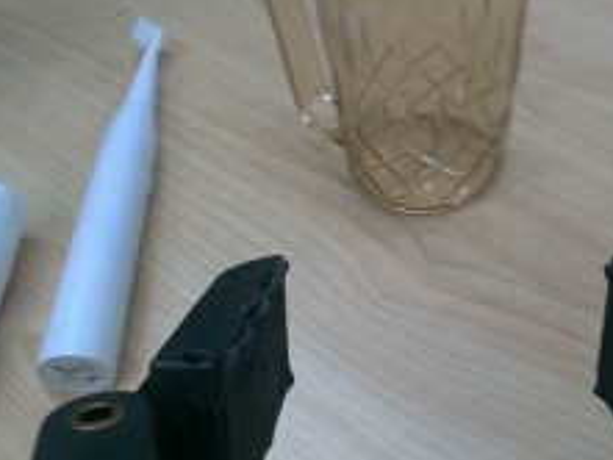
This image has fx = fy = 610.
[request] What is the distance between the camera and the white electric toothbrush at <104, 253>? Reply in plain English.
[reply] Roughly 24.1 cm.
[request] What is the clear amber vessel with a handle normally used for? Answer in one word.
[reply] Drinking
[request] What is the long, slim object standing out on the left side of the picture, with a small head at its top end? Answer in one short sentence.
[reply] It is a white electric toothbrush.
[request] Camera-to-surface at <337, 34> range? Reply in plain English.
[reply] The depth is 21.3 cm.
[request] need distance the white electric toothbrush at <104, 253> to the surface at <184, 40>
Reply in plain English.
[reply] Around 18.7 cm, point to point.
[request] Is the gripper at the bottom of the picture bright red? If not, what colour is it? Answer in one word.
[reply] Black
[request] Which one is deeper in the image, the surface at <606, 73> or the surface at <325, 378>? Reply in plain English.
[reply] The surface at <606, 73>, by depth.
